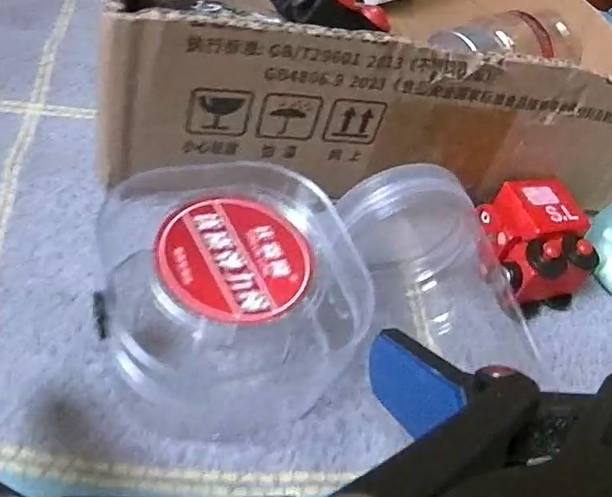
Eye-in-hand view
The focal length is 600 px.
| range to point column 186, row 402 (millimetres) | 163 |
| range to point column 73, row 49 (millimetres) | 264 |
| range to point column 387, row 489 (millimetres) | 70 |
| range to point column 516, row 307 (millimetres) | 230 |
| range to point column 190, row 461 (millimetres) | 162 |
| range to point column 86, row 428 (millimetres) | 159 |
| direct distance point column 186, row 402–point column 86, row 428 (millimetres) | 30 |
